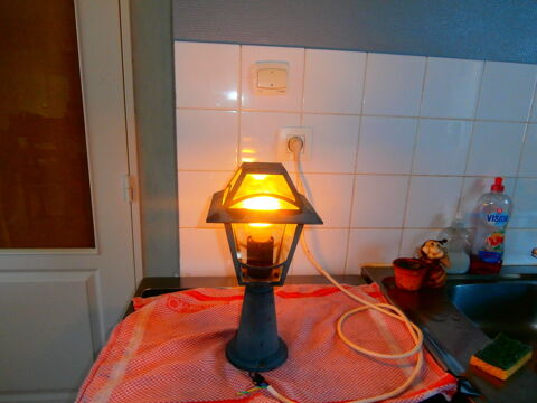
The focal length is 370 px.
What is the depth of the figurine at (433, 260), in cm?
95.3
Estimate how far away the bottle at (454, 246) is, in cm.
100.6
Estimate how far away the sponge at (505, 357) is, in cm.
68.1
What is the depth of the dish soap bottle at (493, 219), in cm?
100.4
